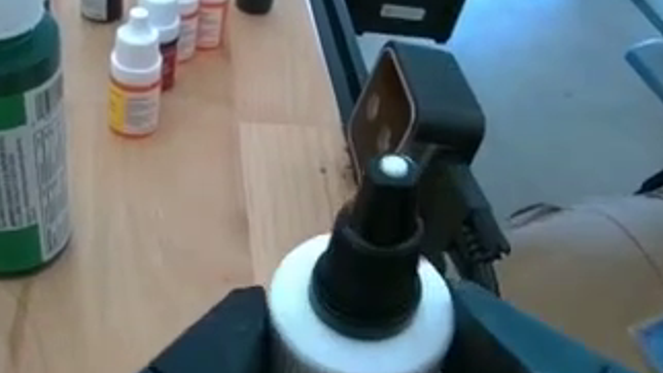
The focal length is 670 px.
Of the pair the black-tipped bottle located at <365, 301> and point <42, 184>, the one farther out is point <42, 184>.
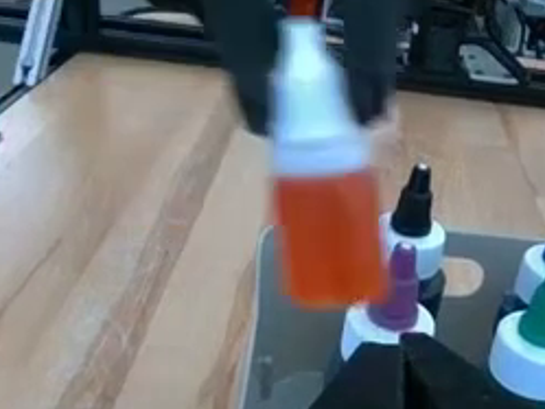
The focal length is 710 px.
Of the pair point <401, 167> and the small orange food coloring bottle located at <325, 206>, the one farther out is point <401, 167>.
